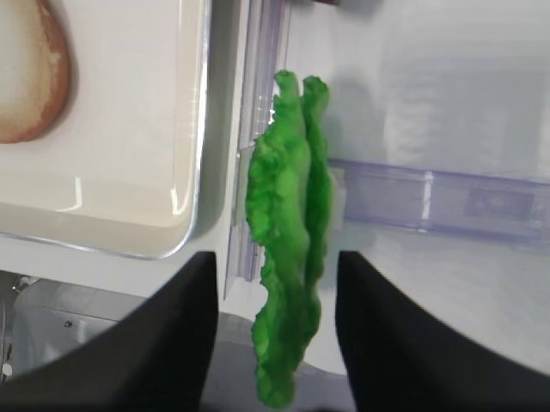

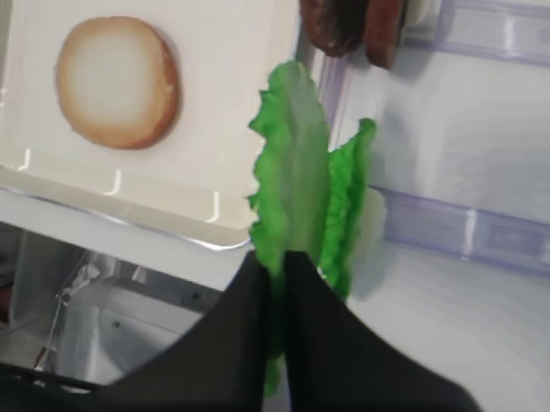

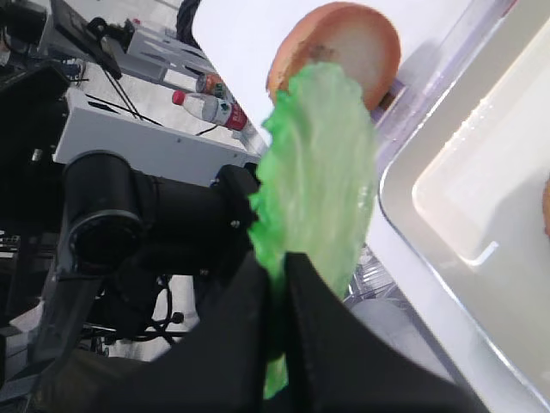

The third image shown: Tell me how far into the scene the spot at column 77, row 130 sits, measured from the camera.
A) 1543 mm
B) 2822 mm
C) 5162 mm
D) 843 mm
D
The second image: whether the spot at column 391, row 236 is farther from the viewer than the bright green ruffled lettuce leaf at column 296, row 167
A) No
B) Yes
B
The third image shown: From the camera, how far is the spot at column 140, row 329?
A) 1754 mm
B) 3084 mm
A
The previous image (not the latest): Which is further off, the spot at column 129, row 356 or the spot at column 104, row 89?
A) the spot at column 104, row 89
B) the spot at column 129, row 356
B
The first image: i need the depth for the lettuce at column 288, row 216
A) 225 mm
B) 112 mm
B
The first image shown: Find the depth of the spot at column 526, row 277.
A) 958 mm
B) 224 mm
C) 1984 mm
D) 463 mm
B
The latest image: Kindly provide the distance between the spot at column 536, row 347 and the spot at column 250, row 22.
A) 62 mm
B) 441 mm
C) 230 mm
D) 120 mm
B
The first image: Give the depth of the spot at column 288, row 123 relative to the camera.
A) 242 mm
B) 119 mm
B
